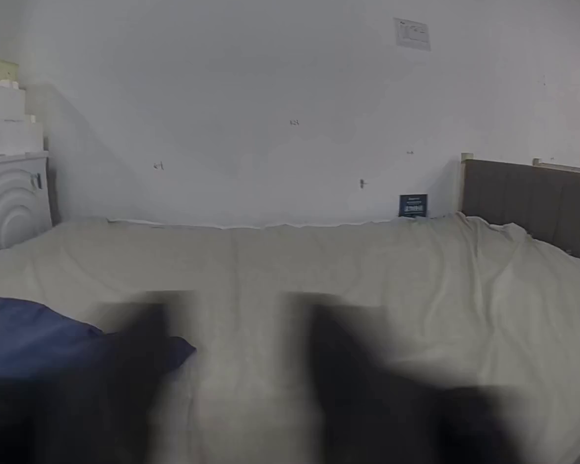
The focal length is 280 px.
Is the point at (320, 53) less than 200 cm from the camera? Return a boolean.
True

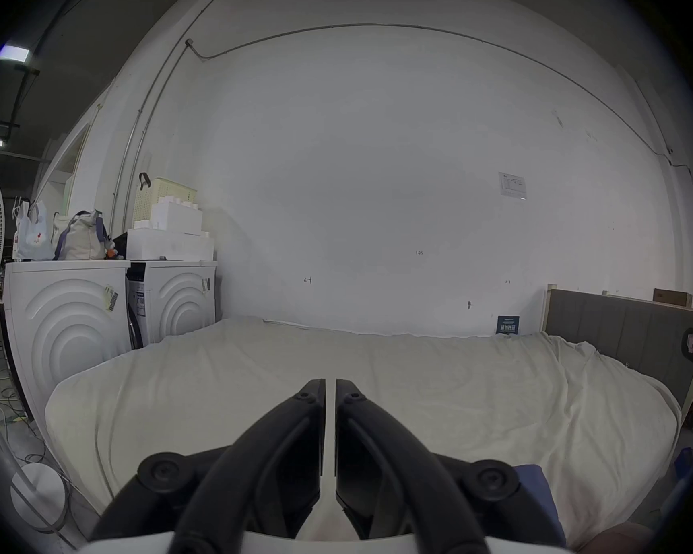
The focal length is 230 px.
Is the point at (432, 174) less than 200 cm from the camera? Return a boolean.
True

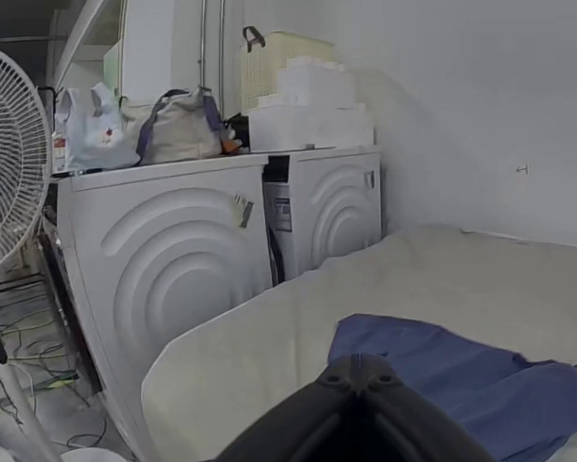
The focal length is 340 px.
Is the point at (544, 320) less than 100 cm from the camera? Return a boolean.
True

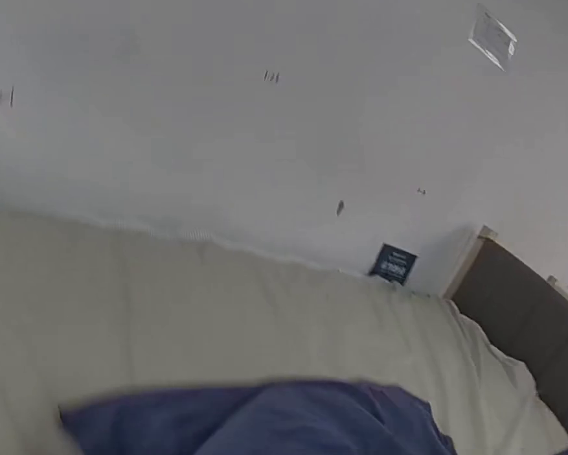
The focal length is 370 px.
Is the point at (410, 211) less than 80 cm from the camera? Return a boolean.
False

